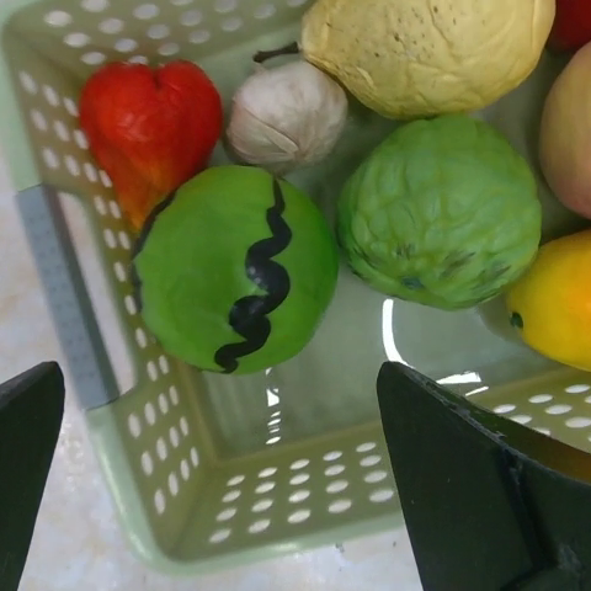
<question>To have a horizontal scan of the image reach the garlic bulb only after the red fruit at pixel (152, 110), should it begin at the right or left edge?</question>
<answer>left</answer>
<question>Going left to right through the image, is the red fruit at pixel (152, 110) the first of the red fruit at pixel (152, 110) and the garlic bulb you would count?</question>
<answer>yes</answer>
